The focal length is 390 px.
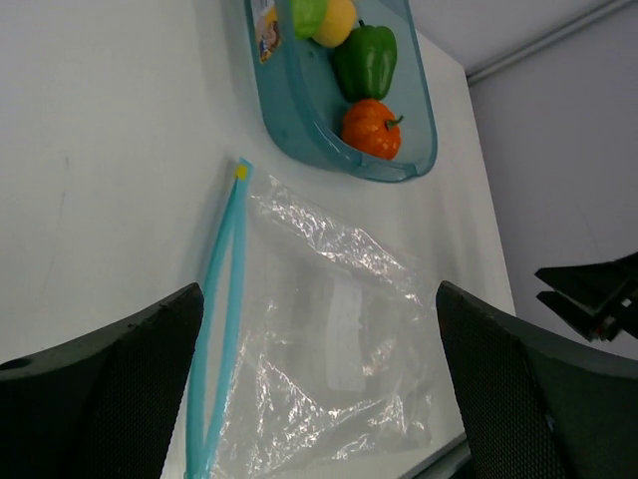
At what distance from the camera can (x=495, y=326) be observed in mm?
100

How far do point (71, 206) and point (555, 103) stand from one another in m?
0.92

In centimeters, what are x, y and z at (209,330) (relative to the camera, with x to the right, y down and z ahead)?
(-8.9, 7.4, 31.2)

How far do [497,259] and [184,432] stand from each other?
27.05 inches

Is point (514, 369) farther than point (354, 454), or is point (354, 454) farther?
point (354, 454)

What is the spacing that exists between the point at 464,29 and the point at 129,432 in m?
0.92

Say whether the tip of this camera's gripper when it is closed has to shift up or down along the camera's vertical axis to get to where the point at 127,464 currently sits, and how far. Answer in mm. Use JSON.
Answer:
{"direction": "down", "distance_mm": 36}

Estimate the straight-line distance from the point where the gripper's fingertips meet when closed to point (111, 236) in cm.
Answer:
18.8

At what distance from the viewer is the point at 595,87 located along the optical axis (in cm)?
77.4

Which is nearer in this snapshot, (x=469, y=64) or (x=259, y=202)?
(x=259, y=202)

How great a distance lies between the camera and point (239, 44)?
391 millimetres

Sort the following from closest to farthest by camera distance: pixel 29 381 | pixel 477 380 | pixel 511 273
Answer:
1. pixel 29 381
2. pixel 477 380
3. pixel 511 273

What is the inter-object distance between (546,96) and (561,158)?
14.2 cm

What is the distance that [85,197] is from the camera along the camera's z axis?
0.26 m

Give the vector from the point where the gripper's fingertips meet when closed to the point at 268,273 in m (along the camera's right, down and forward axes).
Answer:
(-0.047, 0.015, 0.215)

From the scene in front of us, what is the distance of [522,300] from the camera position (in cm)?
85.6

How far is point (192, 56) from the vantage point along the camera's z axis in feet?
1.13

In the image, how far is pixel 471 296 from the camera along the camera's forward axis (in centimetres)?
12.6

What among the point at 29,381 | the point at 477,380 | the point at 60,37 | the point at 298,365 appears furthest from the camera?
the point at 298,365

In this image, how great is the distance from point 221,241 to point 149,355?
23.2 centimetres

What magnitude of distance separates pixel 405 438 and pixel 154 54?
1.569 ft

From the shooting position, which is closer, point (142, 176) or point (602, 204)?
point (142, 176)

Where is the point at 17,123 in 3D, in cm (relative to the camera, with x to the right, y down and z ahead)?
(-18.9, -7.1, 24.1)

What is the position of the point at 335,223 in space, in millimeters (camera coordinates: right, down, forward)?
(17, -18, 444)

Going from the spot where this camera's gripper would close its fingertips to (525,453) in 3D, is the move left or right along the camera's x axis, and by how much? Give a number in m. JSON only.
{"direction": "right", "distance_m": 0.047}

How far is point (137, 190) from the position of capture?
289 mm

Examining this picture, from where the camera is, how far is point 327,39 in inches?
18.82
